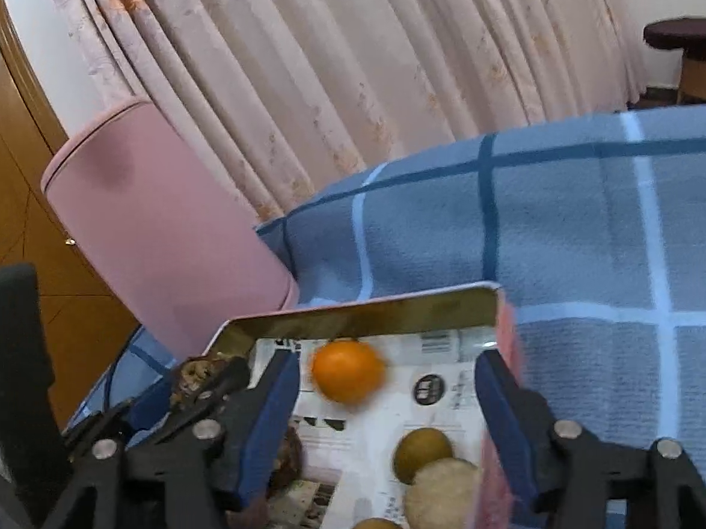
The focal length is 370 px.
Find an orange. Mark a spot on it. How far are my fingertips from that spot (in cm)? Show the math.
Where the fingertips would meet: pixel (385, 366), depth ~ 12.9 cm
Orange: pixel (349, 369), depth ~ 19.2 cm
Ahead = object depth - fingertip depth = 19.2 - 12.9 = 6.3 cm
Right of the fingertips ~ -1.9 cm
Down from the fingertips ~ 2.0 cm
Total distance = sqrt(ahead**2 + right**2 + down**2) = sqrt(6.3**2 + (-1.9)**2 + 2.0**2) = 6.9 cm
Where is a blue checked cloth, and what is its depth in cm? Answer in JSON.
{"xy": [669, 255], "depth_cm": 16.2}
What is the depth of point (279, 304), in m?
0.308
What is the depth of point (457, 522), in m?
0.103
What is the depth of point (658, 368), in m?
0.131
